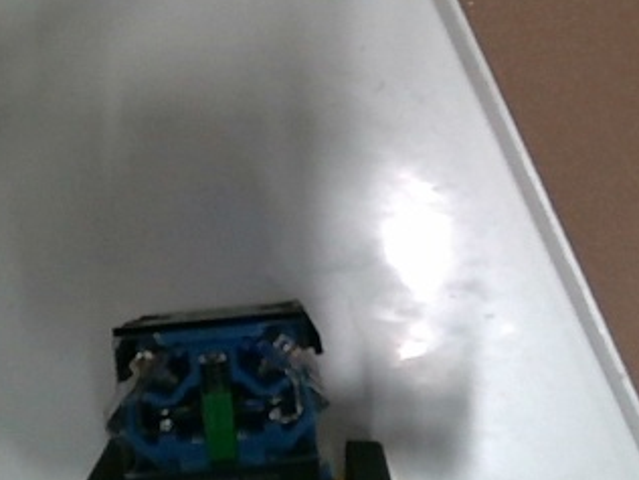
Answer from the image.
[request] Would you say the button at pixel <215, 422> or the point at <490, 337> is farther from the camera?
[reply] point at <490, 337>
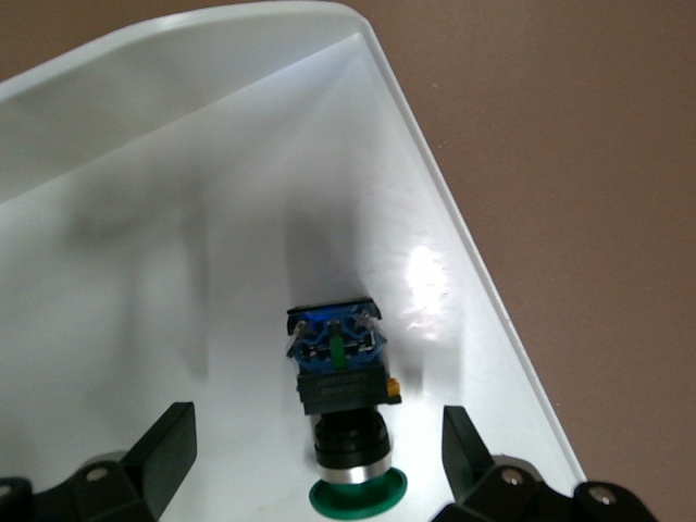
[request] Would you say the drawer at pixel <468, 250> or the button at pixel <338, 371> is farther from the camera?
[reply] drawer
